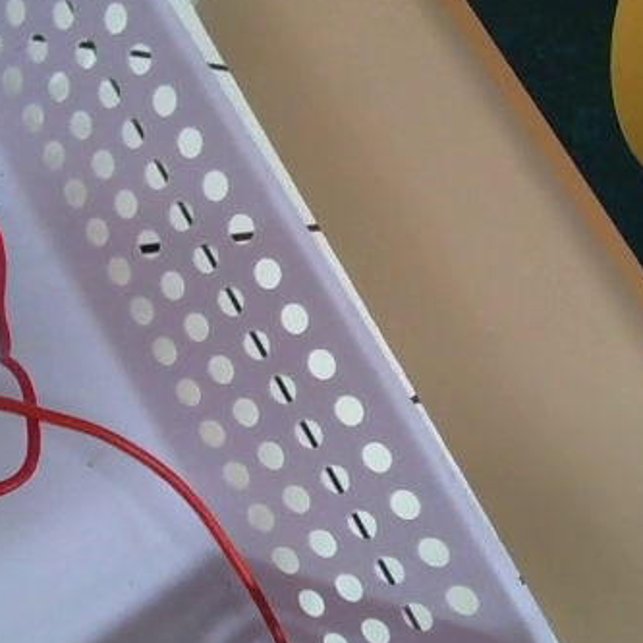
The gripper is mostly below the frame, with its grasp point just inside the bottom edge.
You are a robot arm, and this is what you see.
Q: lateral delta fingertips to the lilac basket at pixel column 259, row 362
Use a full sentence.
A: The horizontal offset in the image from the tool tip to the lilac basket at pixel column 259, row 362 is 0.012m left.
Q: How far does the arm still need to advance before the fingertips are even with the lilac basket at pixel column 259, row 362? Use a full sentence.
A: In the gripper's forward direction, the gap from the tips to the lilac basket at pixel column 259, row 362 measures 0.128m.
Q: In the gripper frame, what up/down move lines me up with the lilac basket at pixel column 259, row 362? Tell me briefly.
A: Shift 0.031m down.
